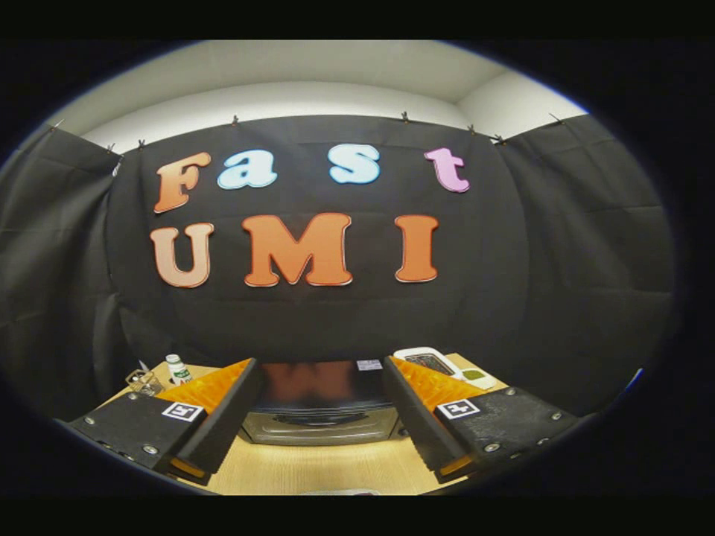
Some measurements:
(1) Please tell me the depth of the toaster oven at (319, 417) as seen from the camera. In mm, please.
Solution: That's 308mm.
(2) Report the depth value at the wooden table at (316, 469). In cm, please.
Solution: It's 27.2cm away.
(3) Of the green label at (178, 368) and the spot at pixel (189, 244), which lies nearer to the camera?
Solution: The green label at (178, 368) is nearer.
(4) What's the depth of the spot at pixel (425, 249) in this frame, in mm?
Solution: Its depth is about 816mm.
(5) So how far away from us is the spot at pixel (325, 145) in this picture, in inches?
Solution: About 29.8in.
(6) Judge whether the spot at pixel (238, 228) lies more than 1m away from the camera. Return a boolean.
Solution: false
